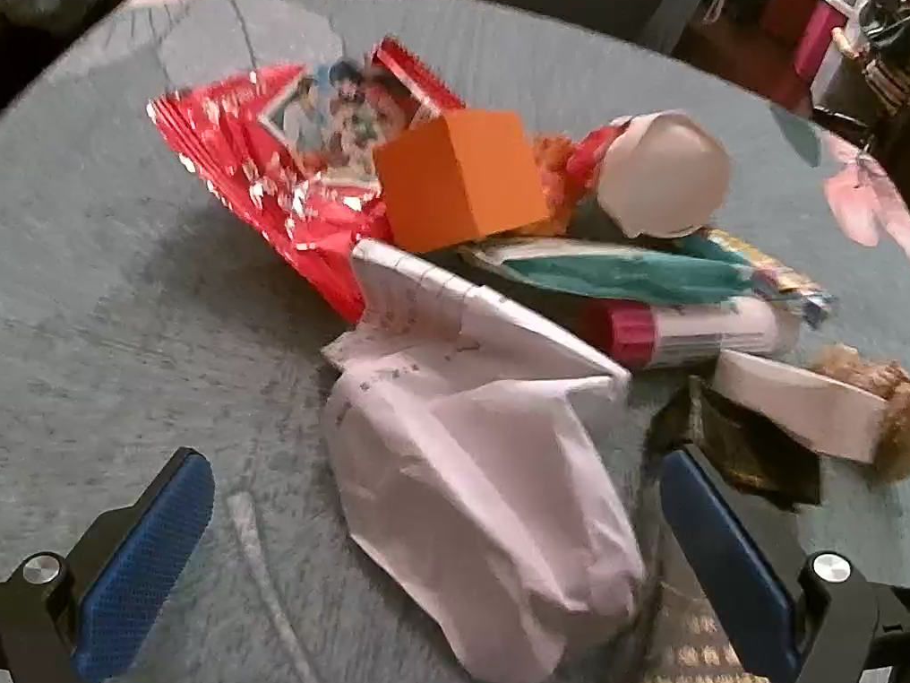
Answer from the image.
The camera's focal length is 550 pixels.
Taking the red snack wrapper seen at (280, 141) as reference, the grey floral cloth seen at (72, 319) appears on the left side in the photo.
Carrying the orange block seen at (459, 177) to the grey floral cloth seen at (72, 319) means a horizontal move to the left in the frame.
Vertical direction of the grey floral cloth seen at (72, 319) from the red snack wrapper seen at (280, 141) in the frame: down
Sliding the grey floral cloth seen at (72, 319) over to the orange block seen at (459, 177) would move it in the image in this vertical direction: up.
